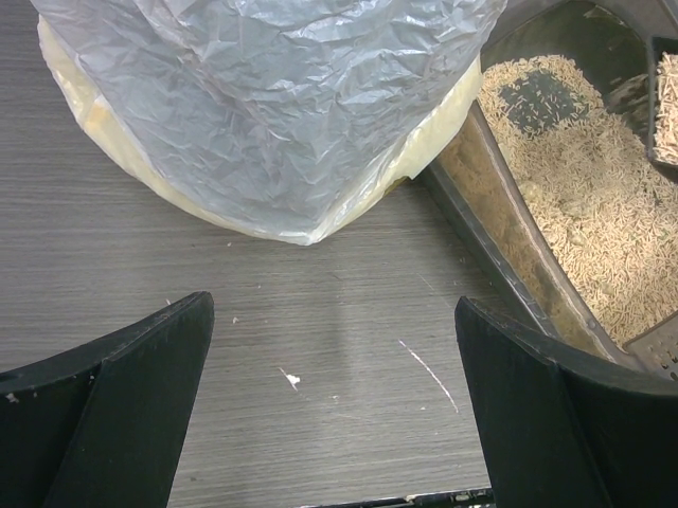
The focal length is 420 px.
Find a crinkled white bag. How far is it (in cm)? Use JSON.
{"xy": [271, 115], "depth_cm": 15.1}
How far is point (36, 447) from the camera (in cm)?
6.3
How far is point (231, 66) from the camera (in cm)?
13.3
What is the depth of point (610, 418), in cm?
6.5
